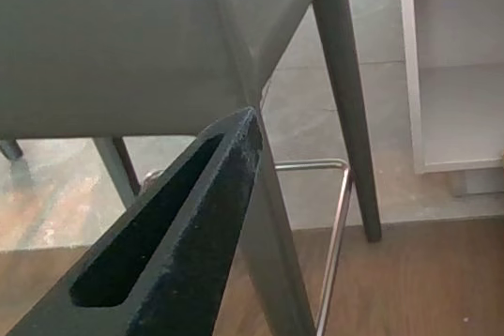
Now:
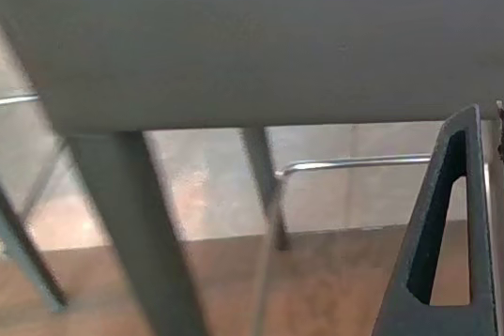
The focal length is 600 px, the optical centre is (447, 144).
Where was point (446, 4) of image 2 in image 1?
[95, 17]
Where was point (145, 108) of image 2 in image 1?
out of view
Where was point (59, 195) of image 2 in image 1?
out of view
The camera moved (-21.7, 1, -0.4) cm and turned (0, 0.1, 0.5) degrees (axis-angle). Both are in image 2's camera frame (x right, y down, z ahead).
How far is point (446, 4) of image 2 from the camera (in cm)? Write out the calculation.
Same point in image 1: (95, 17)
Lens distortion: too large to triangulate
Estimated depth ≈ 36.7 cm
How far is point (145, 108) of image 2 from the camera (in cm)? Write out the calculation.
Same point in image 1: out of view, so can't triangulate
Estimated depth ≈ 40.3 cm
